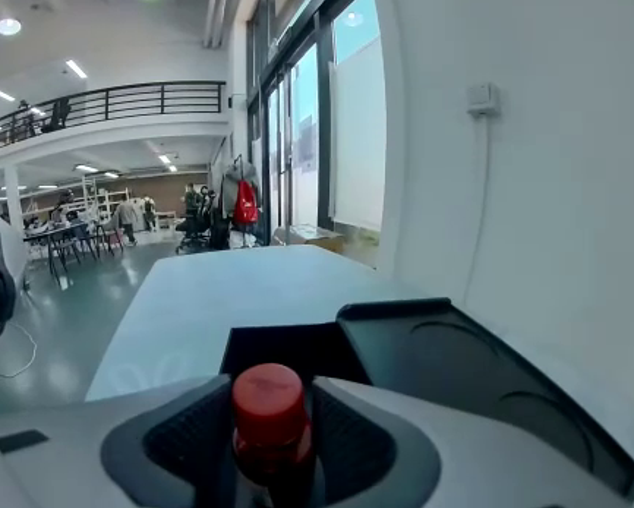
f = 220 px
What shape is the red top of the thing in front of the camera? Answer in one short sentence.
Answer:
It is a short, rounded cylinder.
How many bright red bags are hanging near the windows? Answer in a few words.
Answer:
Just one red bag.
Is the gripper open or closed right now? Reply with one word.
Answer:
Closed
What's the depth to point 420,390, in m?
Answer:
0.131 meters
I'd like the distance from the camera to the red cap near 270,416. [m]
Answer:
0.072 meters
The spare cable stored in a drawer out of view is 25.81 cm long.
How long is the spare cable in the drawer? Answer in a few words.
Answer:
25.81 cm
